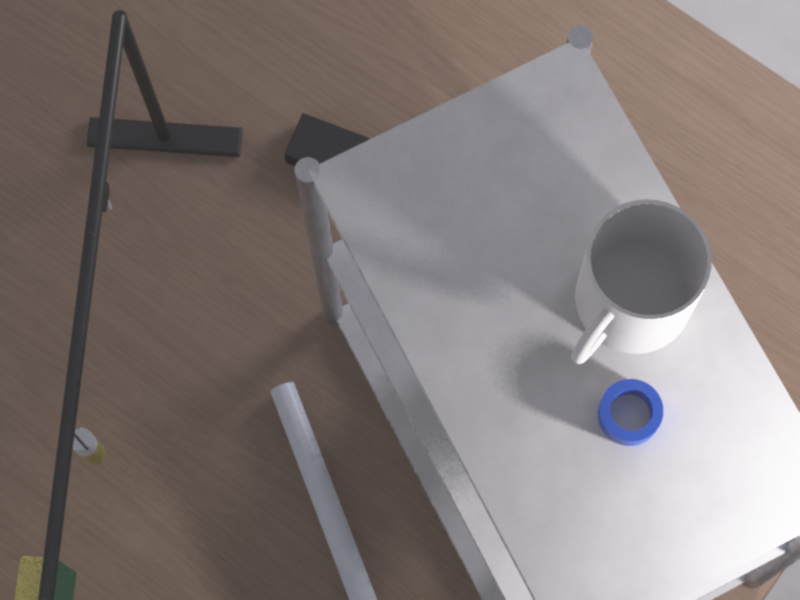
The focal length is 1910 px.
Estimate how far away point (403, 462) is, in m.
1.901
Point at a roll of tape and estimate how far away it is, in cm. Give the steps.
Pixel: (640, 392)
Endpoints: (615, 442), (645, 382)
Size in pixels = sqrt((645 - 615)^2 + (442 - 382)^2) = 67 px
True size: about 5.1 cm
Depth = focal length * true size / size in pixels = 1910 * 5.1 / 67 = 145.4 cm
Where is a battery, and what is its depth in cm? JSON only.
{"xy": [92, 445], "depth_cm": 168.8}
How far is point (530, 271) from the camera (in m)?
1.481
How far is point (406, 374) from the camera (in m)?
1.684
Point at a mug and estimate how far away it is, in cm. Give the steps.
Pixel: (640, 278)
Endpoints: (578, 279), (704, 287)
Size in pixels = sqrt((704 - 578)^2 + (287 - 279)^2) = 126 px
True size: about 9.3 cm
Depth = focal length * true size / size in pixels = 1910 * 9.3 / 126 = 141.0 cm
